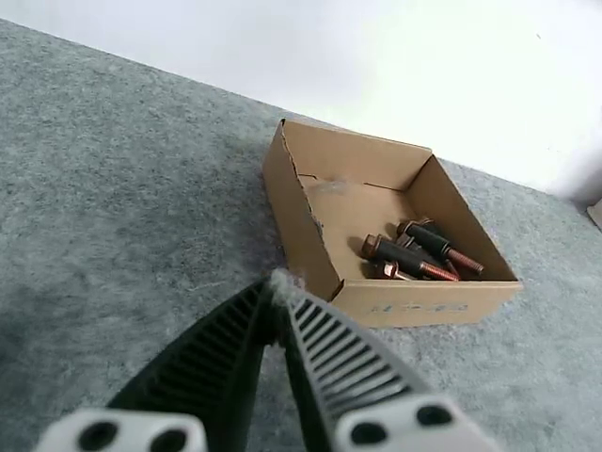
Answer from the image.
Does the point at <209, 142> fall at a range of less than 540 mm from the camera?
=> yes
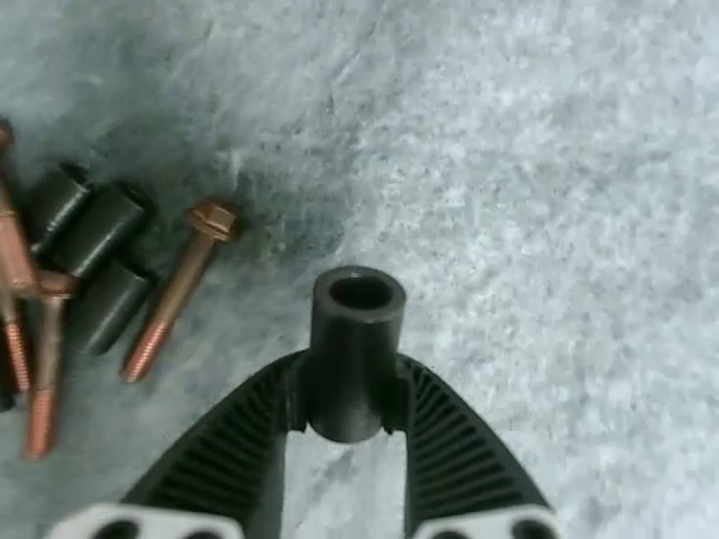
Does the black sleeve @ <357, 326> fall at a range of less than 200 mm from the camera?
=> yes
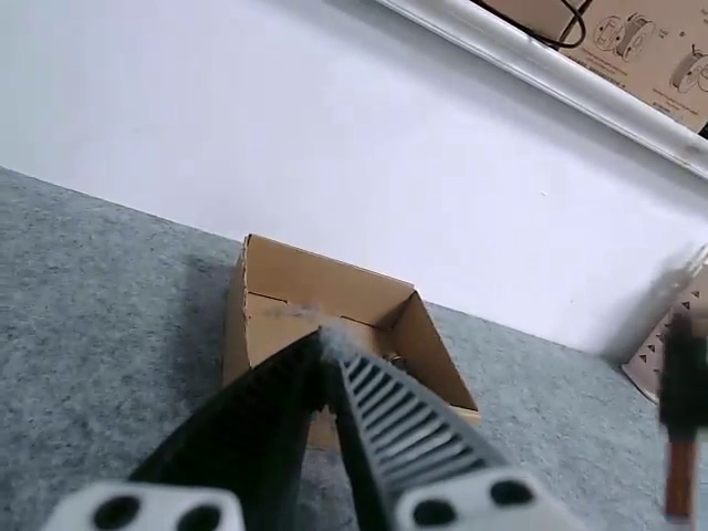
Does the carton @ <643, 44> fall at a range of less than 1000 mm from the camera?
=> yes
